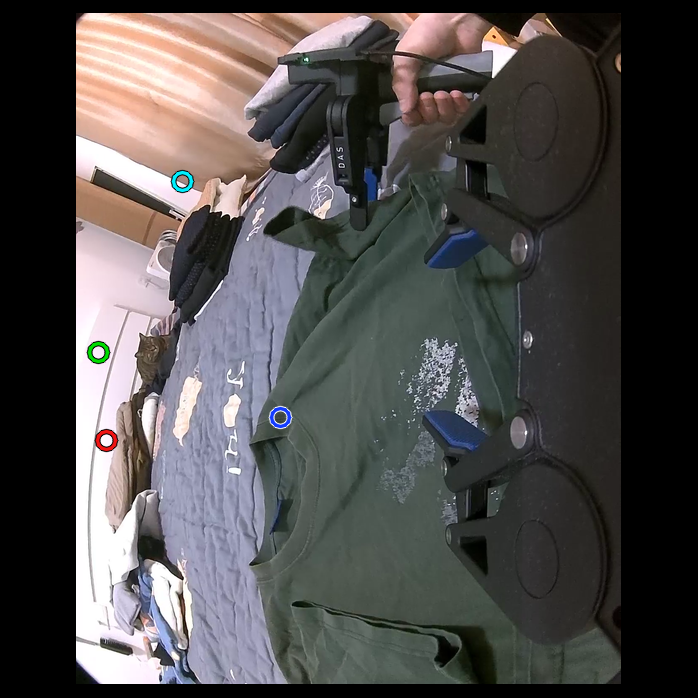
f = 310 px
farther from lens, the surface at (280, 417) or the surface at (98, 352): the surface at (98, 352)
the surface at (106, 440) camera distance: 1.176 m
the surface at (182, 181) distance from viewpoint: 1.529 m
